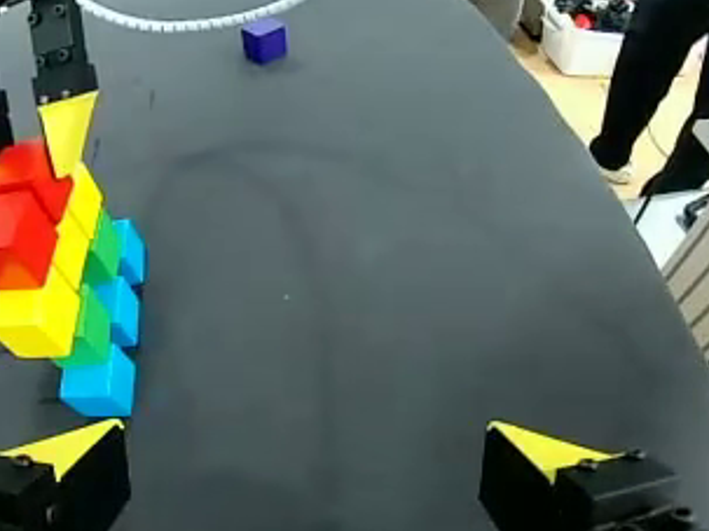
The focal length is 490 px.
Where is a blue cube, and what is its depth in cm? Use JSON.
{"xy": [118, 295], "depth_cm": 25.6}
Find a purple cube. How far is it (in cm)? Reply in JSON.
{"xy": [267, 33], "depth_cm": 41.1}
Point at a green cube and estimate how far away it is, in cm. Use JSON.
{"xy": [90, 342], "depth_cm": 21.6}
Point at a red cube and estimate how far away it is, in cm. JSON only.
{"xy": [8, 244], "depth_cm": 16.7}
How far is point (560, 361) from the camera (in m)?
0.238
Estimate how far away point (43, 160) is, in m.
0.198
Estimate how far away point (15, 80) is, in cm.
48.1
